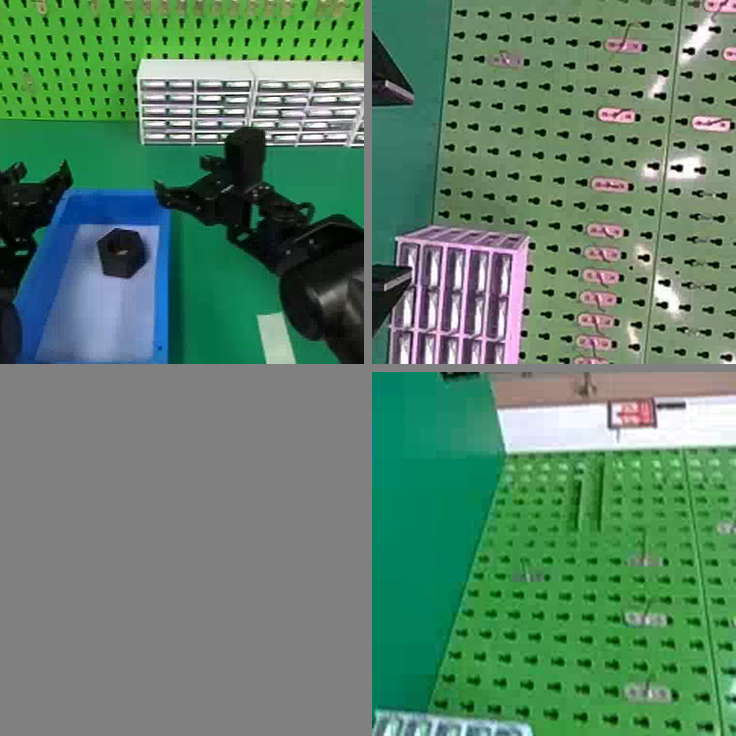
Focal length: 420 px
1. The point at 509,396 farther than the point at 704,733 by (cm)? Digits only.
115.3
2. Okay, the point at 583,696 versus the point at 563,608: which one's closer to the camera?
point at 583,696
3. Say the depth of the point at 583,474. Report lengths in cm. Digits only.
112.8
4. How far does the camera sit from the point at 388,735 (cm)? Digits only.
53.5
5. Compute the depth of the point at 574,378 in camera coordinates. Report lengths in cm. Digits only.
183.6
